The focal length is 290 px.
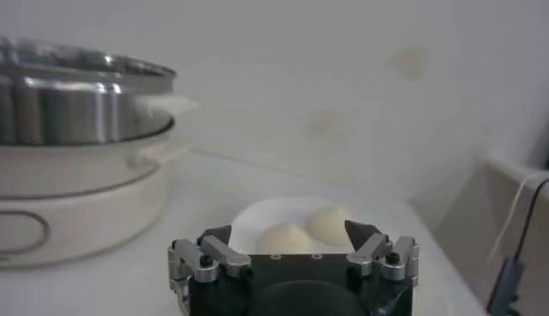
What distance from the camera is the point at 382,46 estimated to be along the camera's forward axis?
563 mm

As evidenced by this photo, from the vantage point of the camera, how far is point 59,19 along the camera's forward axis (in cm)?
68.2

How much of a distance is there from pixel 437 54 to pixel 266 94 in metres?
0.352

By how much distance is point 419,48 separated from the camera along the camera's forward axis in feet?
1.816

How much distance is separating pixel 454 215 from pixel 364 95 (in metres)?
0.335

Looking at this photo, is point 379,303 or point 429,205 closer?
point 379,303

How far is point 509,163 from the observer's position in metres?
0.586

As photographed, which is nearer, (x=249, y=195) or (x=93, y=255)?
(x=93, y=255)

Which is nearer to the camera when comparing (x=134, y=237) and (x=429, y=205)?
(x=134, y=237)

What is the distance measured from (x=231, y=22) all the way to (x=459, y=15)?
44.9 centimetres

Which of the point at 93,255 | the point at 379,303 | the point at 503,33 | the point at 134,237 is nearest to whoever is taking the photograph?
the point at 379,303

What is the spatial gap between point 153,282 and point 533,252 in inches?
26.12

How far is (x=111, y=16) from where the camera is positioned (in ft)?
2.169

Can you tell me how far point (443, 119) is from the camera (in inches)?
22.93

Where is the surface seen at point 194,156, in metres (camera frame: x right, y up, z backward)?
(-0.177, 0.010, -0.602)

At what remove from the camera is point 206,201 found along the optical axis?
478 millimetres

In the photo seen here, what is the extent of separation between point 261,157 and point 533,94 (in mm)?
560

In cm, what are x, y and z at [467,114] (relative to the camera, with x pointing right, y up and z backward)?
(38.6, 9.5, -57.2)

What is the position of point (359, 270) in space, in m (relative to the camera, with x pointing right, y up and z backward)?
(0.043, -0.057, -0.147)

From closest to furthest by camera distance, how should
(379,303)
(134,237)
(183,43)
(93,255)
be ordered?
1. (379,303)
2. (93,255)
3. (134,237)
4. (183,43)

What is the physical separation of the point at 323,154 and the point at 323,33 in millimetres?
253

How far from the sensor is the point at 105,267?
298mm

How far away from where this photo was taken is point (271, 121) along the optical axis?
0.643 meters
